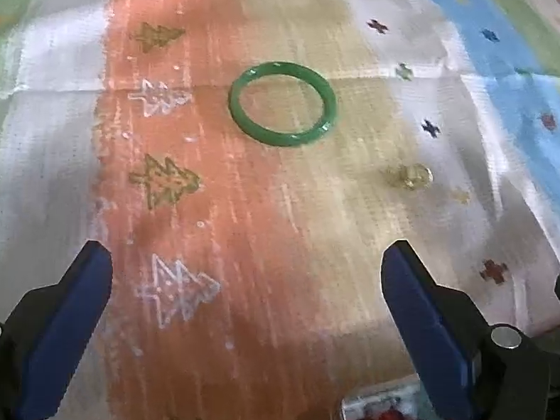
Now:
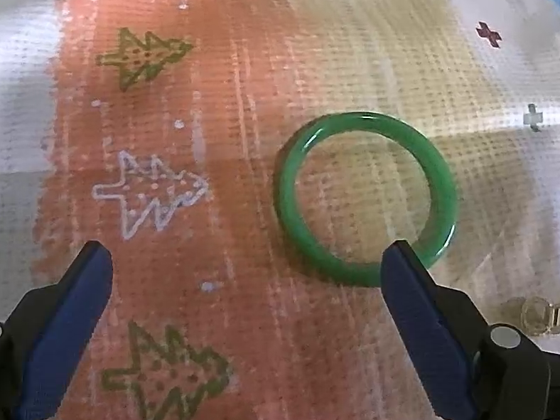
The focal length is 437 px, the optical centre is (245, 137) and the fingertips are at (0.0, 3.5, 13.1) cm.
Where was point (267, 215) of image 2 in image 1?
[224, 110]
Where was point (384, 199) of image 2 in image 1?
[293, 105]
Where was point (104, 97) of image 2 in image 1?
[134, 55]
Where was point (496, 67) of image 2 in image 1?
[378, 43]
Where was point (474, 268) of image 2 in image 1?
[350, 143]
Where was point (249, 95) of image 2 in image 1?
[216, 55]
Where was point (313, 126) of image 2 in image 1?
[253, 70]
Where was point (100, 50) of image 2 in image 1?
[131, 32]
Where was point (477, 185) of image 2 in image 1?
[355, 103]
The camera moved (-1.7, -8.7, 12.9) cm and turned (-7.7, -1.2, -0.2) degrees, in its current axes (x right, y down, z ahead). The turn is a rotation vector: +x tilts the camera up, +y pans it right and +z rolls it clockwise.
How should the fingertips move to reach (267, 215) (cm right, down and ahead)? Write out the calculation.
Match in image 1: (224, 110)
Lens distortion: small
Corrected for the turn = (224, 110) rotated by (7.7, 1.2, 0.2) degrees = (233, 50)
Parallax in y = 50 - 215 = -165 px
Pixels from centre = 50 - 137 = -87 px
Depth = (focal length * move down - pixels from centre * move ahead) / parallax = (437 * (-8.7) - (-87) * 12.9) / (-165) = (-3801.9 - (-1122.3)) / (-165) = -2679.6 / (-165) = 16.2 cm
Right of the camera = (x - centre x) * depth / focal length = (267 - 245) * 16.2 / 437 = 0.8 cm
Down from the camera = (y - centre y) * depth / focal length = (215 - 137) * 16.2 / 437 = 2.9 cm
Offset = (right, down, depth) - fingertips = (0.8, 2.9, 16.2) - (0.0, 3.5, 13.1) = (0.8, -0.6, 3.1) cm
Is that point where the fingertips would close? no
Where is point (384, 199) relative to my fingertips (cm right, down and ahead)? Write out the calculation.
Match in image 1: (293, 105)
Lens distortion: small
Corrected for the turn = (293, 105) rotated by (7.7, 1.2, 0.2) degrees = (304, 45)
Parallax in y = 45 - 199 = -154 px
Pixels from centre = 45 - 137 = -92 px
Depth = (focal length * move down - pixels from centre * move ahead) / parallax = (437 * (-8.7) - (-92) * 12.9) / (-154) = (-3801.9 - (-1186.8)) / (-154) = -2615.1 / (-154) = 17.0 cm
Right of the camera: about 5.6 cm
Down from the camera: about 2.5 cm
Offset = (right, down, depth) - fingertips = (5.6, 2.5, 17.0) - (0.0, 3.5, 13.1) = (5.6, -1.0, 3.9) cm
Is that point where the fingertips would close? no
